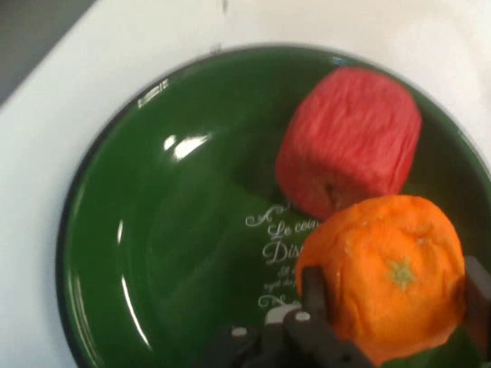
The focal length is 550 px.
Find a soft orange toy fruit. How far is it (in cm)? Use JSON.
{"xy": [389, 251], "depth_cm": 16.8}
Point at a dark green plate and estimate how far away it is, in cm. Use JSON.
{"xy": [182, 238], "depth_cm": 29.3}
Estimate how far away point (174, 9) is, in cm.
34.4
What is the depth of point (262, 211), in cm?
30.4
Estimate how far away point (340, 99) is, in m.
0.265
